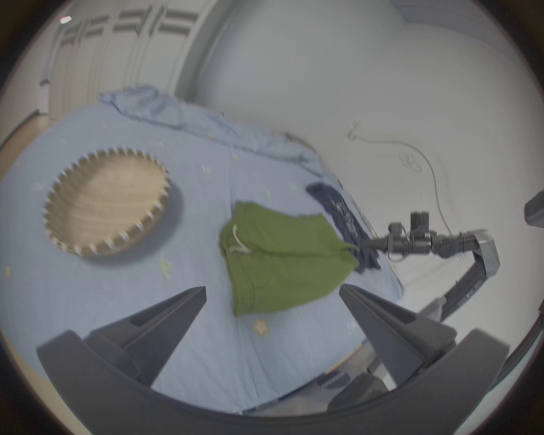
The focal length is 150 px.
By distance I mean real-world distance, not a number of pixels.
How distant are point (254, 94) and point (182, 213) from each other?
1.584 meters

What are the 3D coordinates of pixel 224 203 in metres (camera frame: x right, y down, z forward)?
(-0.138, -0.042, 0.411)

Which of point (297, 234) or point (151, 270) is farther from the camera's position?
point (297, 234)

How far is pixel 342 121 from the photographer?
133.5 cm

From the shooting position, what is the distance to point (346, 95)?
134.4 cm

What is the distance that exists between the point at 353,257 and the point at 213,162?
0.657 metres

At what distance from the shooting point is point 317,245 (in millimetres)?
469

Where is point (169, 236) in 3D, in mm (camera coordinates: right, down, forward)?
(-216, 40, 269)

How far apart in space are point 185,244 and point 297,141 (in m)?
1.653

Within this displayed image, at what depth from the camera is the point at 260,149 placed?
0.761m

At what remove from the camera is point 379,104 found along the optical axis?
949 mm

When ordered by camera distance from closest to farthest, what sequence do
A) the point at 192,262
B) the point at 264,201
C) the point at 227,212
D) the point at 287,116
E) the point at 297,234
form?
the point at 192,262, the point at 227,212, the point at 297,234, the point at 264,201, the point at 287,116

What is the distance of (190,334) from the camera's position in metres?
0.180

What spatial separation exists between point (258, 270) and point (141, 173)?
0.375m

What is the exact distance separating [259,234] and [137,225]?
26.1 cm

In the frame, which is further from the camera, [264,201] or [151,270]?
[264,201]

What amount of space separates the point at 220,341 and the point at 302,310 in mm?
203

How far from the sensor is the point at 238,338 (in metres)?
0.215

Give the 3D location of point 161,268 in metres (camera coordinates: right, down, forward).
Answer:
(-0.205, 0.095, 0.223)

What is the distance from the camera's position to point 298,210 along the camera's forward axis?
0.596 metres

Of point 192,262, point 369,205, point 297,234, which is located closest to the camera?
point 192,262

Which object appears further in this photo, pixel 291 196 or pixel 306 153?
pixel 306 153

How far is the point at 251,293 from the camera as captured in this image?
0.794ft
